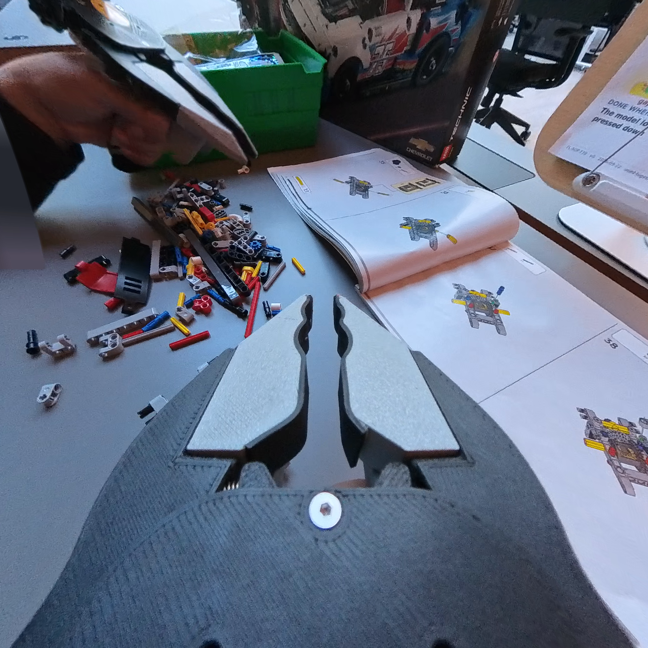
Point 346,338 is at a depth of 10.4 cm.
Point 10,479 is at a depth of 16.7 cm.
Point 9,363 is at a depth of 21.1 cm.
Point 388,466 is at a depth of 6.0 cm.
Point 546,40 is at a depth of 159.7 cm.
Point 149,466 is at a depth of 6.0 cm.
